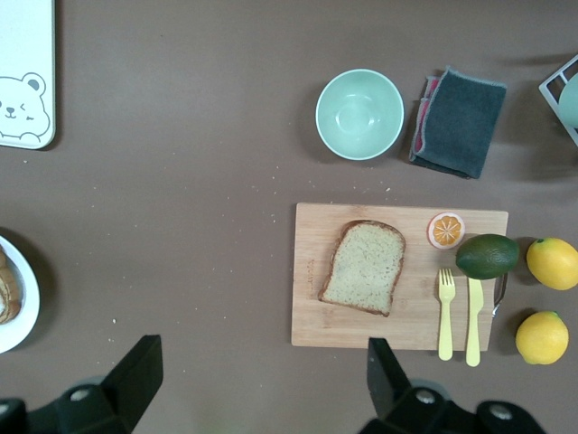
Tell me whether the green bowl at pixel (359, 104) needs to go down or up in the image to reach the plate at pixel (14, 330).
down

Judging by the image, which way, down or up, should the cutting board at pixel (320, 325) go to reach the green bowl at pixel (359, 104)?
up

Keeping the camera still, which direction would the plate at pixel (14, 330) have to move to be centred left-to-right in the image? Answer left or right.
right

In the picture, would the plate at pixel (14, 330) be moved right or left to get to the cutting board at pixel (320, 325)?
right

With the plate at pixel (14, 330) as the goal, is the required motion of the green bowl at pixel (359, 104) to the left or to the right in the image?
left

Is the green bowl at pixel (359, 104) narrow enough for the robot's fingers, which open to 5cm? Reply YES or NO.
NO

